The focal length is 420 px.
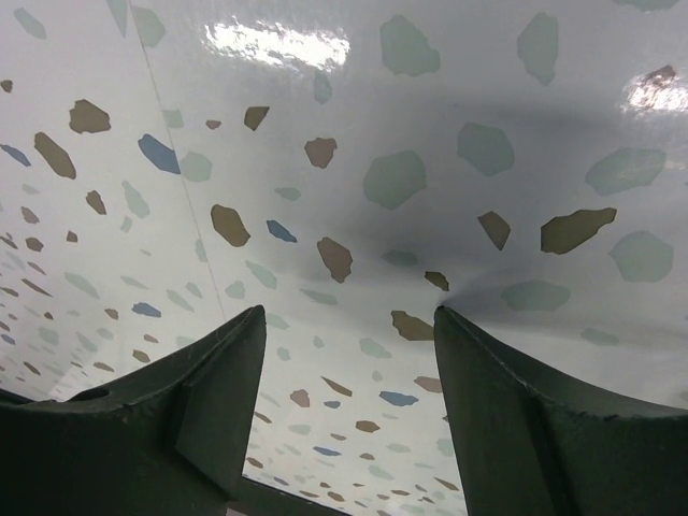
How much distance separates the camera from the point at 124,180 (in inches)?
6.02

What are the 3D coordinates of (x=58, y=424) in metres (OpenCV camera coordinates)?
(-0.032, 0.017, 0.045)

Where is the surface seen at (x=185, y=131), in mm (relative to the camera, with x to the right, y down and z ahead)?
(-51, -41, 129)

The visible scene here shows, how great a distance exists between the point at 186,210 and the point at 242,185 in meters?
0.031

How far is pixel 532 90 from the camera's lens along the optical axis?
9.2 cm

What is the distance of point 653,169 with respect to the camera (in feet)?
0.314

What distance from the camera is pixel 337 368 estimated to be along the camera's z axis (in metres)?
0.199

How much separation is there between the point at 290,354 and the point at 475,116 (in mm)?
142

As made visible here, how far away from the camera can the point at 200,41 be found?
107 millimetres

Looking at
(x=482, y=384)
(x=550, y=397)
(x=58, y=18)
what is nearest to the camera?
(x=550, y=397)

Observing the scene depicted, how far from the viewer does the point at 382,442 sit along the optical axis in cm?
24.0

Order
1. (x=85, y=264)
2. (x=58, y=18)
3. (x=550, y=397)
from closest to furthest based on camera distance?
1. (x=550, y=397)
2. (x=58, y=18)
3. (x=85, y=264)

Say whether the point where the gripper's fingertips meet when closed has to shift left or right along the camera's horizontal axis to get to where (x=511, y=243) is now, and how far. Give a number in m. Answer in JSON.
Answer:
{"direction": "right", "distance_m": 0.047}

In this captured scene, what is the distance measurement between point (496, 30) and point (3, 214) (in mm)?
222

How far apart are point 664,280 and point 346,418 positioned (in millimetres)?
169

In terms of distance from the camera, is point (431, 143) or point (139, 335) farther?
point (139, 335)

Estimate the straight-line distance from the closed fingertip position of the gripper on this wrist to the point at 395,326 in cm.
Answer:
2.4

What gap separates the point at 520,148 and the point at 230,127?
0.262 ft

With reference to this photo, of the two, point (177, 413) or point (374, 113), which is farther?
point (374, 113)

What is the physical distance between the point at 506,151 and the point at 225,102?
0.077 meters

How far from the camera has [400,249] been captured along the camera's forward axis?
13.6 cm

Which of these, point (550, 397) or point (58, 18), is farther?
point (58, 18)

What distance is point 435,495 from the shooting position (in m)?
0.273

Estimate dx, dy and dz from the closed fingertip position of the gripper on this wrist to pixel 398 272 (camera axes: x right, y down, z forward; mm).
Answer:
(17, -15, -6)

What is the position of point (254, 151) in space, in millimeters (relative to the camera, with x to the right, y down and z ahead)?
(-29, -34, 126)

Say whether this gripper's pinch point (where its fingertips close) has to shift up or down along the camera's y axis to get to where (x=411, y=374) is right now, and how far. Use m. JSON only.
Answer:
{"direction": "down", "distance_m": 0.030}

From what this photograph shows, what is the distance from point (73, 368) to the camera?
1.042 ft
